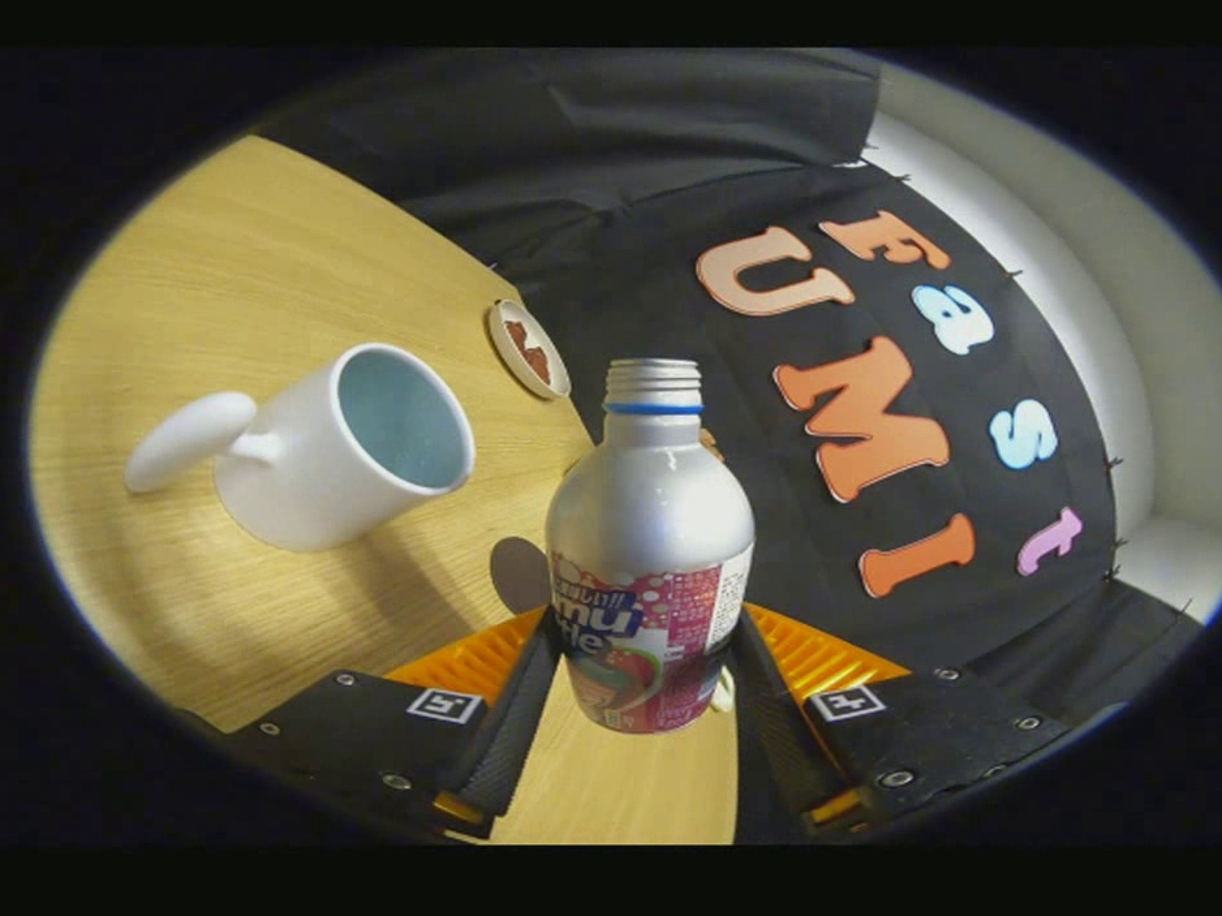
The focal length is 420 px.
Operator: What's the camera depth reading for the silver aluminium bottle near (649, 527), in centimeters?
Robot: Its depth is about 10.6 cm.
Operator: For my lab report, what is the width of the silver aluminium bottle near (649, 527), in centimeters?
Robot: 6.0 cm, roughly.
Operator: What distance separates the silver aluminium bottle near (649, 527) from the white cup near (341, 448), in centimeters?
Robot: 10.1 cm or so.
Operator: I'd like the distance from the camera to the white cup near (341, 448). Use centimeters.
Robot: Roughly 11.2 cm.
